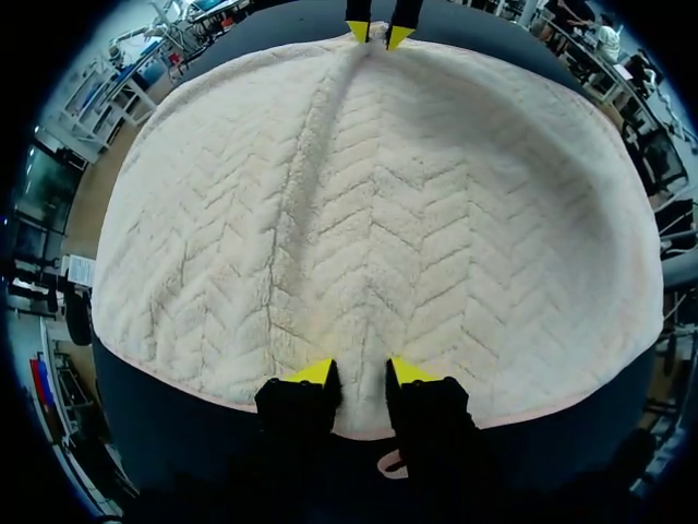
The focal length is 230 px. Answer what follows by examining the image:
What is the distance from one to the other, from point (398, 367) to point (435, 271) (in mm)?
47

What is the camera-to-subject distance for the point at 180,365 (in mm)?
101

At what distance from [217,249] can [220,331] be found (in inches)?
1.75

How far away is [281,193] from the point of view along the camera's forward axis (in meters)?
0.113

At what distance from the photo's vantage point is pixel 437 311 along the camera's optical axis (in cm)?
10.3

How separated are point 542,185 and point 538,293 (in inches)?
2.93

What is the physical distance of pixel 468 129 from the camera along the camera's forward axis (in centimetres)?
11.8

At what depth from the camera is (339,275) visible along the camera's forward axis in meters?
0.107

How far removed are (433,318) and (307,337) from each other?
0.060m

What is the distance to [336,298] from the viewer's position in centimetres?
10.6

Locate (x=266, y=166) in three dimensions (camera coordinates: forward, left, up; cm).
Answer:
(11.8, 5.3, 6.1)

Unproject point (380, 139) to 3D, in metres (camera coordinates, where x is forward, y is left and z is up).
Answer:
(0.117, -0.012, 0.075)

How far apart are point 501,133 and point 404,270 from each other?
124 mm

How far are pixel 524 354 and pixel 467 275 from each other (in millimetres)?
57

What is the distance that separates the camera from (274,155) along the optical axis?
11.9 centimetres

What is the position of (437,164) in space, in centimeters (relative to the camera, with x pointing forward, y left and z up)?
(11.3, -4.4, 5.9)

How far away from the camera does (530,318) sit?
0.325 feet

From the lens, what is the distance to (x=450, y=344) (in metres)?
0.100

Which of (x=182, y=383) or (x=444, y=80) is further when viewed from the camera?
(x=444, y=80)

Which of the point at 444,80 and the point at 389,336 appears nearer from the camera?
the point at 389,336
